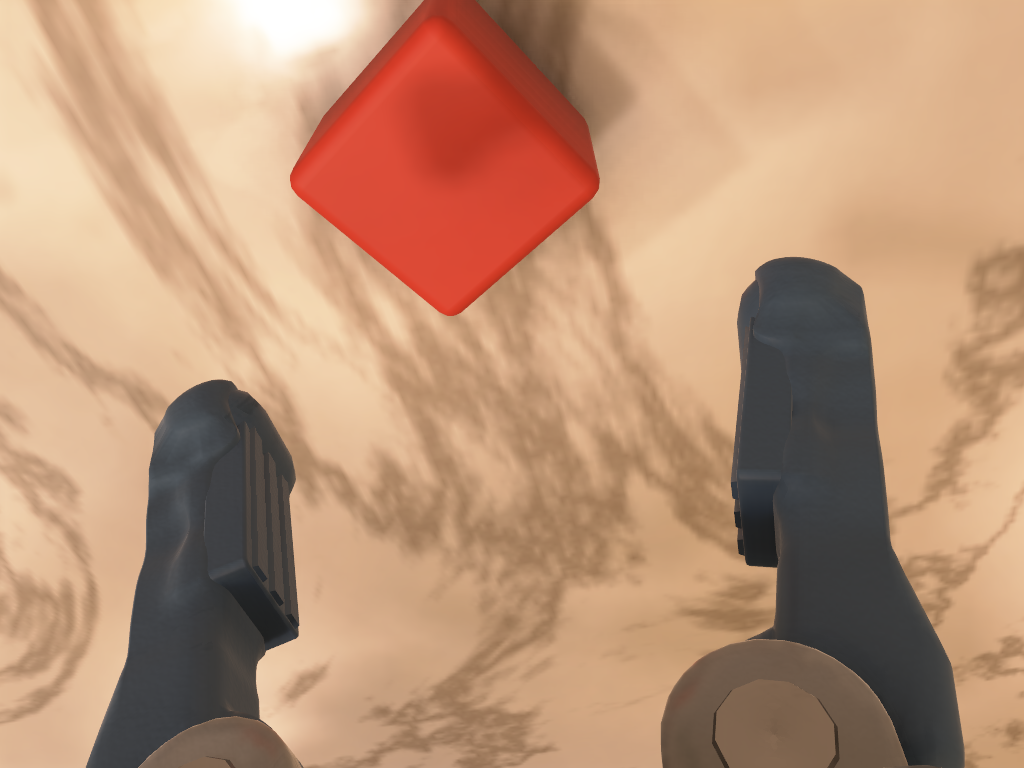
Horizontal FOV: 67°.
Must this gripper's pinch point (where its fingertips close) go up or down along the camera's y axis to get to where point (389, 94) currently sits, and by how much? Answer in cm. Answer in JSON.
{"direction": "up", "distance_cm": 6.7}

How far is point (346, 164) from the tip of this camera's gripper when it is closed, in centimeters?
9.8

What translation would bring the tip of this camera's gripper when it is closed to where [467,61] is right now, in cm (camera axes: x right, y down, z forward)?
(-0.8, -7.3, 5.7)

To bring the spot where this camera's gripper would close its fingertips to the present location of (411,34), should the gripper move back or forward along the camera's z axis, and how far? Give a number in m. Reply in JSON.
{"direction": "forward", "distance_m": 0.058}

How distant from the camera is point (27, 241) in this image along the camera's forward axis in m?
0.263

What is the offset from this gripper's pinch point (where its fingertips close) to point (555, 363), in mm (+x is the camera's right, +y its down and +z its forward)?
(18, -6, 171)

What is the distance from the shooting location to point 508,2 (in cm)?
21.8

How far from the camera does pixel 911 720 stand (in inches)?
2.41

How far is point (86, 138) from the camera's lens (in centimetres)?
24.2

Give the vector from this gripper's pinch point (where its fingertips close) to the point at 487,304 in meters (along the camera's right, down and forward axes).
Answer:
(-0.007, -0.027, 0.155)

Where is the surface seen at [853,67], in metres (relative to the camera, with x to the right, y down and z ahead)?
(0.100, -0.093, 0.229)

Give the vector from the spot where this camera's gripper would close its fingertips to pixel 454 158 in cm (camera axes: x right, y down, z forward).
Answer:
(-1.2, -5.5, 7.1)

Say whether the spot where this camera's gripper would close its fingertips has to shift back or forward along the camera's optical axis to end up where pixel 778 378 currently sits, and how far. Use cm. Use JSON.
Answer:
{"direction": "back", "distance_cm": 2.9}

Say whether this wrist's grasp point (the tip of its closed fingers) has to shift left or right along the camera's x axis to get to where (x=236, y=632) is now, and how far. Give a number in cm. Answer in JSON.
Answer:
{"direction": "left", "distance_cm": 3.1}

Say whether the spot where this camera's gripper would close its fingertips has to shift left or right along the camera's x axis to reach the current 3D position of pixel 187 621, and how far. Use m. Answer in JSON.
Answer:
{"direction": "left", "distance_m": 0.035}

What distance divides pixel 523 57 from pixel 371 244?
68 mm

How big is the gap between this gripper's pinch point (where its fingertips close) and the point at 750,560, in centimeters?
4.8

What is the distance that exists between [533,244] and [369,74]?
0.060 metres

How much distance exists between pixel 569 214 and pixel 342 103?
0.221 feet

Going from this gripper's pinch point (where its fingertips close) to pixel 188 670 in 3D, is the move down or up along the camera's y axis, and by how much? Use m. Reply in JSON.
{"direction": "down", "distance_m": 0.032}
